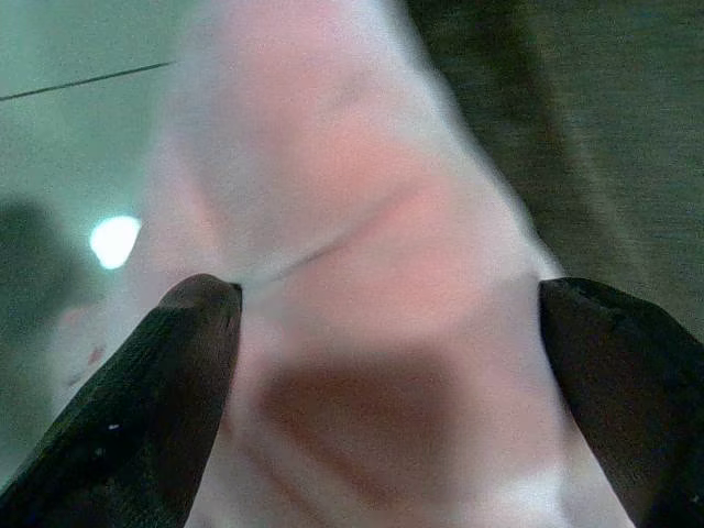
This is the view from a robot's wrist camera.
**Question:** Work out how far the pink fabric at <363, 209> is from the camera's viewpoint. I need it in centimeters.
**Answer:** 9.1 centimeters.

**Question:** Work out how far the point at <642, 322> is from the camera's viewpoint. I need it in centimeters.
**Answer:** 7.3 centimeters.

**Question:** Work out how far the point at <393, 124> is from the camera's viewpoint. I need it in centimeters.
**Answer:** 9.2 centimeters.

**Question:** Work out how far the point at <393, 431> is from the camera's viewpoint. I need it in centimeters.
**Answer:** 8.6 centimeters.

**Question:** Work out how far the point at <647, 332> is from the camera's viewpoint. I need it in centimeters.
**Answer:** 7.0 centimeters.

**Question:** Work out how far the point at <217, 327> is from the camera's viewpoint. I need it in centimeters.
**Answer:** 8.3 centimeters.

